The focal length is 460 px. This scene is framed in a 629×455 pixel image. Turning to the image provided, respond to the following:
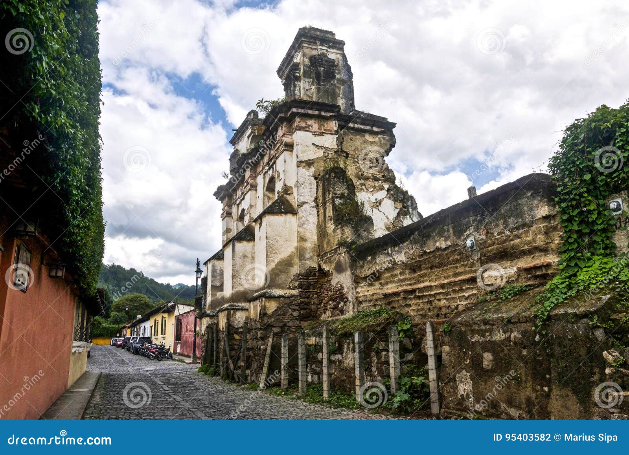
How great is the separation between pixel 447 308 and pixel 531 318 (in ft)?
8.00

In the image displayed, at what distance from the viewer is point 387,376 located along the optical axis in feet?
25.9

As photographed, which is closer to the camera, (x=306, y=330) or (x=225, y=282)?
(x=306, y=330)

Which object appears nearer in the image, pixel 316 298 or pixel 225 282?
pixel 316 298

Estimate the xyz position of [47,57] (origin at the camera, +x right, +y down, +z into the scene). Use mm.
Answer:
(-1862, -1189, 3238)

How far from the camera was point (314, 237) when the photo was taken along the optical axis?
45.0 ft

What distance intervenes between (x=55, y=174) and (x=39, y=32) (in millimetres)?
1646

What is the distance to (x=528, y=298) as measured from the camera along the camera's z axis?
5965 millimetres

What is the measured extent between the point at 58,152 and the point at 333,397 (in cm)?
692

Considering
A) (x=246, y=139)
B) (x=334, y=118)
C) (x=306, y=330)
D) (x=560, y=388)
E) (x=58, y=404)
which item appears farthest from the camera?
(x=246, y=139)

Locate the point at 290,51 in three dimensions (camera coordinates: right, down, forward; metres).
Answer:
(-0.88, -6.53, 17.20)

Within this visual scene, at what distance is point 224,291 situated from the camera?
1662cm

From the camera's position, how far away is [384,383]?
791 centimetres

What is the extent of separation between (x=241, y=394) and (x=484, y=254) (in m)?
6.80

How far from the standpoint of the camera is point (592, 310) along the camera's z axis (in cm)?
477

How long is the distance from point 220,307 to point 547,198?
12900 millimetres

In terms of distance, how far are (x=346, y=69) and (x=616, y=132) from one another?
12479 millimetres

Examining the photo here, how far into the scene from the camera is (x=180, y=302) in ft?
141

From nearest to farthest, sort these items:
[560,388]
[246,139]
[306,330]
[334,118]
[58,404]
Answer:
[560,388] → [58,404] → [306,330] → [334,118] → [246,139]

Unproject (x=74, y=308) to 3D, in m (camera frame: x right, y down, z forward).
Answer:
(-6.40, 2.17, 12.41)

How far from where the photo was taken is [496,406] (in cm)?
564

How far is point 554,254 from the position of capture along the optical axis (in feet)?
20.1

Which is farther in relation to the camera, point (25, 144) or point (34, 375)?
point (34, 375)
